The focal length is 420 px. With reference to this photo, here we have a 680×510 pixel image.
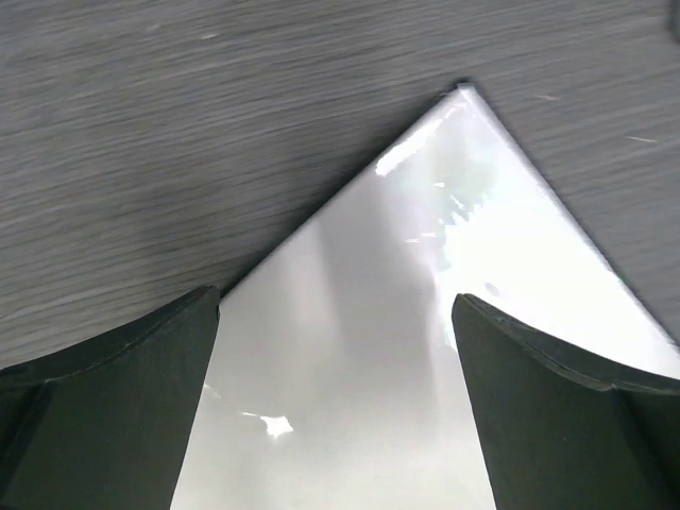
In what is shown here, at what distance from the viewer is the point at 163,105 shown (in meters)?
0.165

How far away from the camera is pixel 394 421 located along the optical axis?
0.181 m

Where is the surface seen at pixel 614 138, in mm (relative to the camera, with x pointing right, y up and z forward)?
(119, 51, 180)

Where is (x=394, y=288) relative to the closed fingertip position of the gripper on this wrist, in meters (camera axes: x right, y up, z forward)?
(0.025, 0.004, 0.028)

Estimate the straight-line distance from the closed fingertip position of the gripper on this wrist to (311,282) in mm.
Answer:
27

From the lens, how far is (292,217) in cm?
17.2

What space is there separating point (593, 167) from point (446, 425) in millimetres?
130

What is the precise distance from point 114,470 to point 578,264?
18.5cm

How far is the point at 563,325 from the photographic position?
0.603ft

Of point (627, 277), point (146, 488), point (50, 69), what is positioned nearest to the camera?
point (146, 488)

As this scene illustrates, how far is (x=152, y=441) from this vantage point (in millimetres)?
101

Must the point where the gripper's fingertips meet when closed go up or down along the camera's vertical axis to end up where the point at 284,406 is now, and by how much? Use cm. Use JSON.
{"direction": "down", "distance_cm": 4.7}

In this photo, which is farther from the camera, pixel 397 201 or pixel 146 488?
pixel 397 201

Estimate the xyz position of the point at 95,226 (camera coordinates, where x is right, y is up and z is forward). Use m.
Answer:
(-0.099, 0.011, 0.166)

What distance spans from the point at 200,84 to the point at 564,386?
0.530 ft

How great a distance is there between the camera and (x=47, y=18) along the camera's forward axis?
15.9cm

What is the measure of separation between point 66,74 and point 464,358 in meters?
0.183

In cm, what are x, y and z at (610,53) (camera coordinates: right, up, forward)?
(11.6, 8.7, 17.8)

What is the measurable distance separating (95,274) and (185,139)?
66mm

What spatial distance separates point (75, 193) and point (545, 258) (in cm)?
19.8

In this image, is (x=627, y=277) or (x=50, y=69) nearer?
(x=50, y=69)

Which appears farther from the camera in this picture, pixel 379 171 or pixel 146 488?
pixel 379 171

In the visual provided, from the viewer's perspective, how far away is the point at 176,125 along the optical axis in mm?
166

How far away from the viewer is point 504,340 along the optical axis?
104 millimetres

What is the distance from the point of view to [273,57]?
167mm

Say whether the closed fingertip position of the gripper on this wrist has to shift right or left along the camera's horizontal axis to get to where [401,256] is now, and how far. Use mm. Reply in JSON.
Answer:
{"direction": "right", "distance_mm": 28}

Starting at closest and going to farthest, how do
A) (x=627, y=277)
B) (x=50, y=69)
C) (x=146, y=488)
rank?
(x=146, y=488) → (x=50, y=69) → (x=627, y=277)
